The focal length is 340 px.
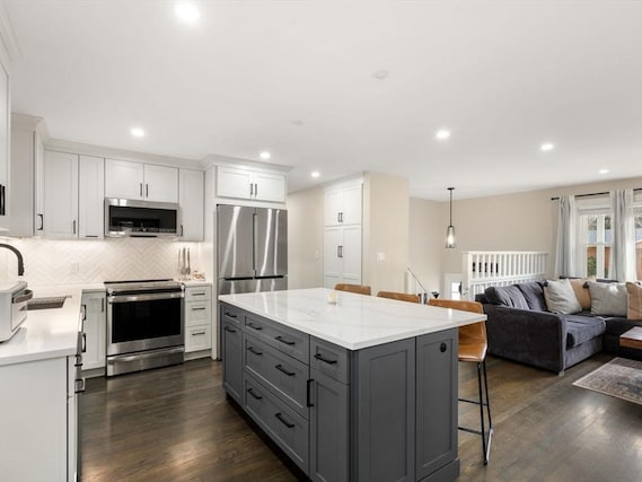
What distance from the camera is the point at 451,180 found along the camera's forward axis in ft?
18.8

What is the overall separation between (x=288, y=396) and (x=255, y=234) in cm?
268

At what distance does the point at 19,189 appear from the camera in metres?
2.95

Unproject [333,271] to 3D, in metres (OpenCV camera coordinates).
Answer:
(0.21, 0.52, 5.70)

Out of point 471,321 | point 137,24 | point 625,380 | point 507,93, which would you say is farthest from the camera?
point 625,380

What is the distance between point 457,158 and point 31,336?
4.47m

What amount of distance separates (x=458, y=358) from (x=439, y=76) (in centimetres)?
185

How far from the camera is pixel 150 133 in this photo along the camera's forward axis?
3.38 metres

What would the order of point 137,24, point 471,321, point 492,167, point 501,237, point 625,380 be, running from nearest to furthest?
point 137,24, point 471,321, point 625,380, point 492,167, point 501,237

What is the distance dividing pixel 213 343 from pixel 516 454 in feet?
10.8

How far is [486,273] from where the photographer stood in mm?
5165

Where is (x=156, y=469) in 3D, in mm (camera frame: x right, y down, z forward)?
(-1029, 1422, 2082)

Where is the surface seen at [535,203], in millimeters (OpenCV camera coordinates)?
(4177, -727, 6620)

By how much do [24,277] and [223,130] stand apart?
2.80 meters

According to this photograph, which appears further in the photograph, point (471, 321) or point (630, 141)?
point (630, 141)

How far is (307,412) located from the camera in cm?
186

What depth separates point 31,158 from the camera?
299 centimetres

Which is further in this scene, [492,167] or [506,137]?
[492,167]

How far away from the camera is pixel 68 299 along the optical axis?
9.23 feet

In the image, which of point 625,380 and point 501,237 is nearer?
point 625,380

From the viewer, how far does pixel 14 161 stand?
2.90 metres

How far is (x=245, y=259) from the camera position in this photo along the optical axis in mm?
4341

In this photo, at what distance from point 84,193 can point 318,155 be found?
2.75m
